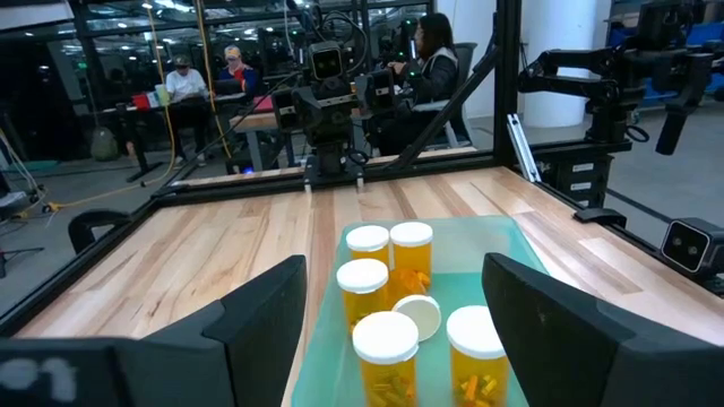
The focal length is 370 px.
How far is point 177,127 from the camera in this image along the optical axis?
369.9 cm

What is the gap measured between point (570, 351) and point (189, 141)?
171.92 inches

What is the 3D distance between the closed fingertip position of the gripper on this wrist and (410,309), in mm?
228

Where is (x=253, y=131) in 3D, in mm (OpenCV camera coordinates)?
(-587, -402, 1938)

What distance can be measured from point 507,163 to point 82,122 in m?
4.619

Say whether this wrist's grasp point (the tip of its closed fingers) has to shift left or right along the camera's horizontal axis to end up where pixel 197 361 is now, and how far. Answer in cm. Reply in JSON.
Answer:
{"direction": "left", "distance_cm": 3.4}

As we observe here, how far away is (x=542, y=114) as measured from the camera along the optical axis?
3.809 meters

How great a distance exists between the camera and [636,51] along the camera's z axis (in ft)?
2.365

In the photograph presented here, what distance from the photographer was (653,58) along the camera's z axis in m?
0.669

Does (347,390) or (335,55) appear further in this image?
(335,55)

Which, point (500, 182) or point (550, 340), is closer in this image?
point (550, 340)

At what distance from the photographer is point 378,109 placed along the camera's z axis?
1.902 feet

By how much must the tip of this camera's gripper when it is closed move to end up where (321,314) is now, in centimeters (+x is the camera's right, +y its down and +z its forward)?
(-4.4, 6.6, 17.9)

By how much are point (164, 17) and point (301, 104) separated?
3995mm

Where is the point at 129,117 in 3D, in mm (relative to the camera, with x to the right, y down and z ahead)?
(-2345, -903, 3618)

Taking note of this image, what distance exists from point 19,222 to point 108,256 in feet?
12.150

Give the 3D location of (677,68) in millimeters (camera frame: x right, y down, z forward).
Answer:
(539, -240, 626)

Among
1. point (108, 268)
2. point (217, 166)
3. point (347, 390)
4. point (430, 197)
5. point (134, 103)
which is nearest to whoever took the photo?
point (347, 390)

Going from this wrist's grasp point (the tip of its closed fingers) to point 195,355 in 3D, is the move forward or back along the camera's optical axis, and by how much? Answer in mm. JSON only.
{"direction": "back", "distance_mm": 57}

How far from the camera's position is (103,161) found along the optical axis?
4.227m

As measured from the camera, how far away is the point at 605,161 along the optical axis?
0.808m

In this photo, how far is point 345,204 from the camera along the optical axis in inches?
26.62

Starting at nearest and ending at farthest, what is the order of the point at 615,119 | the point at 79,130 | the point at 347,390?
the point at 347,390, the point at 615,119, the point at 79,130

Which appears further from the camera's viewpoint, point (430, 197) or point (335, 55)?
point (430, 197)

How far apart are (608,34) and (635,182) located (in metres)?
2.086

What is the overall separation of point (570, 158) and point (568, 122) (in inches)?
137.34

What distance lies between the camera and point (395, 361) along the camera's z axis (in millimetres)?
234
